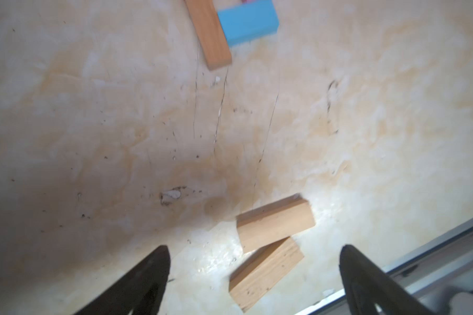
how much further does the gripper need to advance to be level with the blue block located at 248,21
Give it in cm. Roughly 15.4 centimeters
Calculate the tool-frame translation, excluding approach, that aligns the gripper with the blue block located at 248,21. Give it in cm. 0.5 centimeters to the left and 12.1 centimeters up
